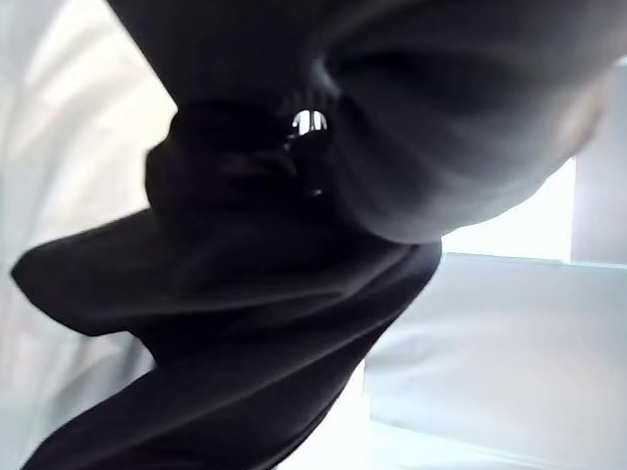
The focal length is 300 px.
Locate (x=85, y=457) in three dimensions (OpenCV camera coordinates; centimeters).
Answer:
(-9.0, 8.8, 11.8)

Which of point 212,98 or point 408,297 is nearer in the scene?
point 212,98

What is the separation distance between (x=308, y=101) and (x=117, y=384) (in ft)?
0.634

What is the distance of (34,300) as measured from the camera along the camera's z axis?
0.350 ft

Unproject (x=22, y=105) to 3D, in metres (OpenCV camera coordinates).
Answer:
(-0.147, -0.065, 0.160)

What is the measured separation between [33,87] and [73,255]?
0.401 ft

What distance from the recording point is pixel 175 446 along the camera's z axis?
0.099 metres

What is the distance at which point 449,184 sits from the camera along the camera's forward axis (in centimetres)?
5.6

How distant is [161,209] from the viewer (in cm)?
8.2

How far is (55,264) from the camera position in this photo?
3.87 inches

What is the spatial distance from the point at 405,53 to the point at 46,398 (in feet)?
0.726

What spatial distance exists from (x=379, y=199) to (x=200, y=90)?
4.5cm

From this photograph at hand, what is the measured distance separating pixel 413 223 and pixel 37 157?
0.190 m

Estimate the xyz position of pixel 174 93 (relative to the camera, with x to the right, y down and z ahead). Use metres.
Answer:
(-0.031, -0.031, 0.070)

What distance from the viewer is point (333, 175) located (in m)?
0.070

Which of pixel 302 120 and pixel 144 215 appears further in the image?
pixel 144 215

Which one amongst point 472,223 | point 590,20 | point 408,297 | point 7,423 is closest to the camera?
point 590,20

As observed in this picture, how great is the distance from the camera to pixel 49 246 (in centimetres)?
11.0

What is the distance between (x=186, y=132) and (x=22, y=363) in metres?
0.175

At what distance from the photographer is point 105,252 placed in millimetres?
93

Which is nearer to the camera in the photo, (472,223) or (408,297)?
(472,223)

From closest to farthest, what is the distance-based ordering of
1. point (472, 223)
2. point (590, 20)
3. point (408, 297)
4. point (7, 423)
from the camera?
point (590, 20), point (472, 223), point (408, 297), point (7, 423)

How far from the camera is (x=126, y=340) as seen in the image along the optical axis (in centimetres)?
17.5
